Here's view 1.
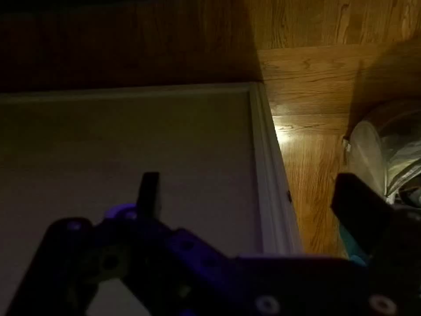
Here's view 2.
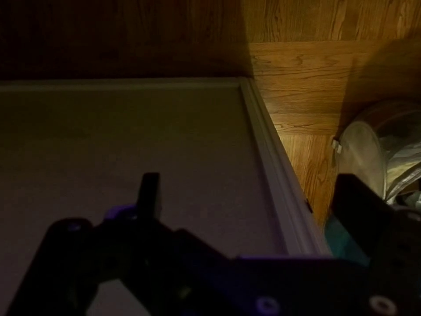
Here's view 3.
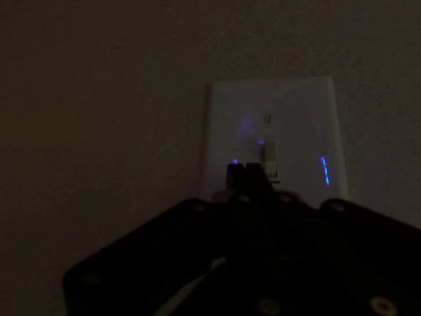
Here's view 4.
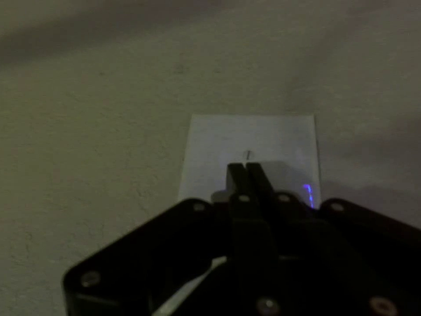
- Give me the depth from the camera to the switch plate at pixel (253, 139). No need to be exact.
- 0.2 metres
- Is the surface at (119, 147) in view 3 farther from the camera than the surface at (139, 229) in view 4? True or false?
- true
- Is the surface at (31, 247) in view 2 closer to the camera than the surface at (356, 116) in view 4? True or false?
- false
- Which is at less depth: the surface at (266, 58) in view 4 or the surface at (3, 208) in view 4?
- the surface at (3, 208) in view 4
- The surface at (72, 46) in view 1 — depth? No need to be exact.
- 1.6 metres
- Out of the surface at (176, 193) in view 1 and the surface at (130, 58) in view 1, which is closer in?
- the surface at (176, 193) in view 1
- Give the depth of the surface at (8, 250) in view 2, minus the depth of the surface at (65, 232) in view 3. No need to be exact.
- 0.3 metres
